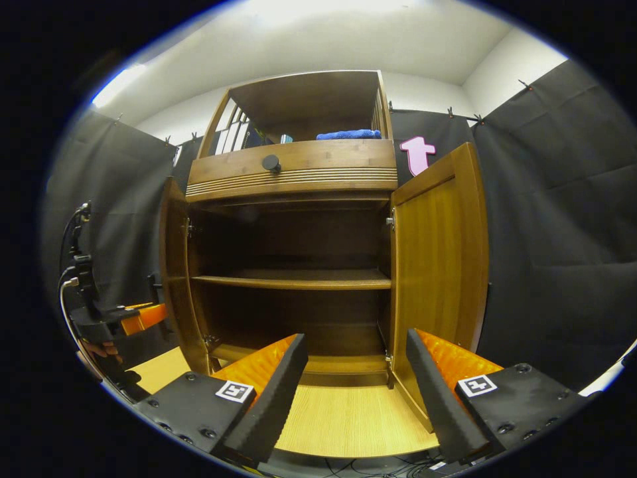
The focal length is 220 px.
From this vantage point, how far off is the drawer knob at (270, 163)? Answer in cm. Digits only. 45.6
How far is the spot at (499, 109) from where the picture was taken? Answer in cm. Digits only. 65.2
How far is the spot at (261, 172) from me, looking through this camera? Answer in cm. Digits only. 49.9
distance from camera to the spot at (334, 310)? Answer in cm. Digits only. 86.0
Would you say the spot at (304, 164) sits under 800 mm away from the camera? yep
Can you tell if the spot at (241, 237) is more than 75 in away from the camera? nope
